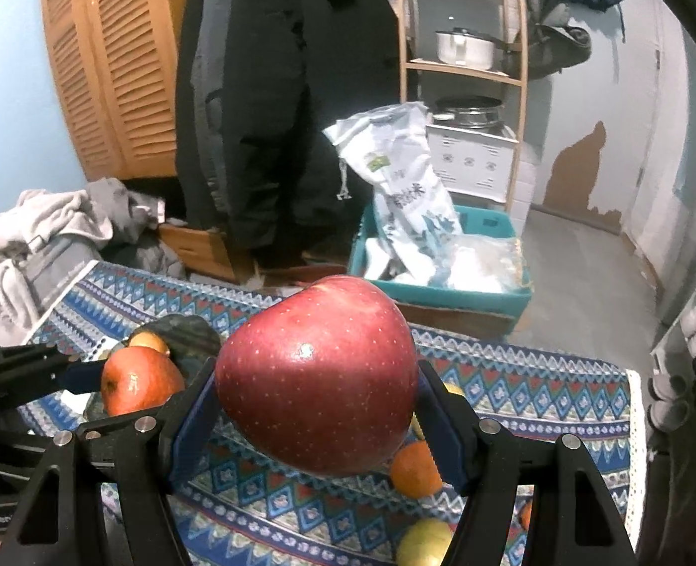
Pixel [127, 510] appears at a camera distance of 37 millimetres.
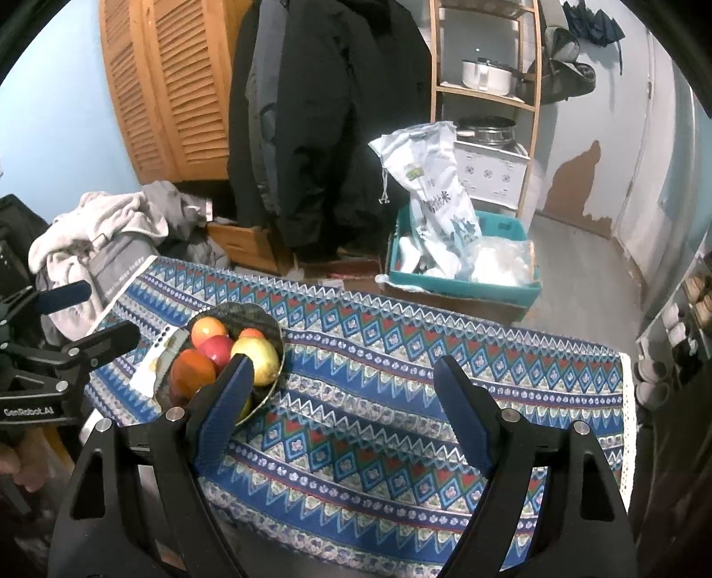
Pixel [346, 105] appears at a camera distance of 500 millimetres.
